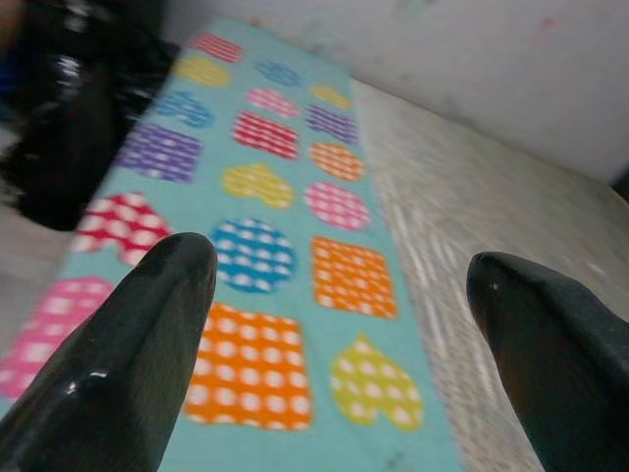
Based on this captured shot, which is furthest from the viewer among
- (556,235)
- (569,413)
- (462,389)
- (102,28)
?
(556,235)

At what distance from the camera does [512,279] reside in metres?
0.083

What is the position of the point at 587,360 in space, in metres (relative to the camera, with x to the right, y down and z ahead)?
(0.041, 0.019, 0.061)

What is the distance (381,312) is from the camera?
57.4 centimetres

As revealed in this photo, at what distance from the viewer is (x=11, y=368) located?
33.8 cm

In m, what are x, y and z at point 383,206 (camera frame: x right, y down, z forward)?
(0.129, -0.061, 0.793)

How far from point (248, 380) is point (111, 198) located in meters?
0.296

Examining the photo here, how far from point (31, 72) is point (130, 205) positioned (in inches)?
28.83

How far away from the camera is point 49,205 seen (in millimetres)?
872

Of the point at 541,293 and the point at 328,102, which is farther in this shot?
the point at 328,102

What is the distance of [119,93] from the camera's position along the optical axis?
32.34 inches

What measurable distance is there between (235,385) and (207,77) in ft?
2.281

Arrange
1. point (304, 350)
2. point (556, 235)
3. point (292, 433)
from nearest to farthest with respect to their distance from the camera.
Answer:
point (292, 433)
point (304, 350)
point (556, 235)

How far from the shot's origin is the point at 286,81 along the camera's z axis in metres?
1.022

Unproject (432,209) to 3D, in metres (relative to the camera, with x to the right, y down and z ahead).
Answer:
(0.248, -0.058, 0.868)

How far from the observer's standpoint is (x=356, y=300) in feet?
1.866

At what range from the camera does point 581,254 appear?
1026mm

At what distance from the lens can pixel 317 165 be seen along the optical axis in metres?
0.795

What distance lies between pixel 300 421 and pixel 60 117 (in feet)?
2.476

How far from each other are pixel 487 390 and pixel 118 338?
595 mm

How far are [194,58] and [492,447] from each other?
3.029 ft

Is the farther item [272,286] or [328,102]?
[328,102]

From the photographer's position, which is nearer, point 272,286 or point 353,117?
point 272,286
